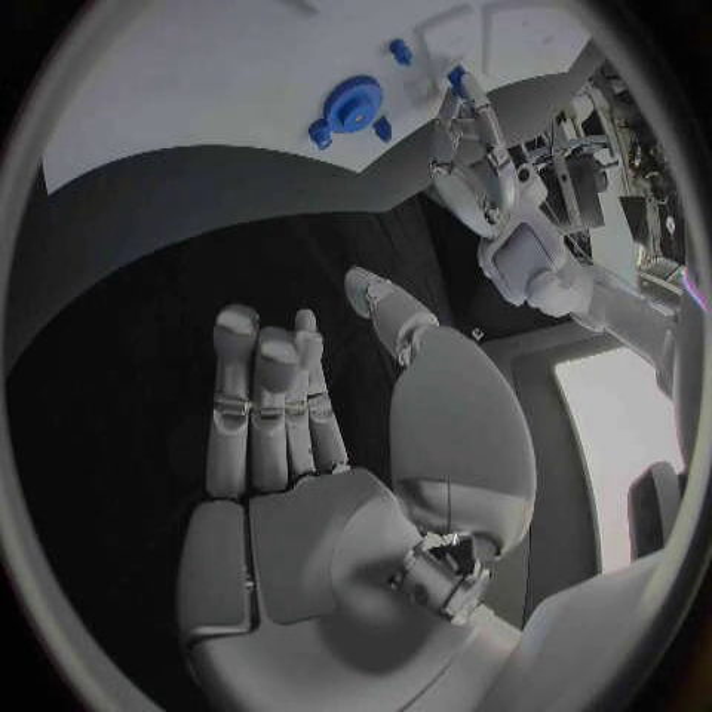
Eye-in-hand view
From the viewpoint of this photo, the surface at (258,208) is 10 in away.
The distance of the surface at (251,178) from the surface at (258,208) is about 3 in.
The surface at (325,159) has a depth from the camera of 9 in.
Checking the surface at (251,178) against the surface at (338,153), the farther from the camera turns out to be the surface at (338,153).
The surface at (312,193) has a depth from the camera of 12 in.
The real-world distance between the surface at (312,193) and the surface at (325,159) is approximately 4 in.
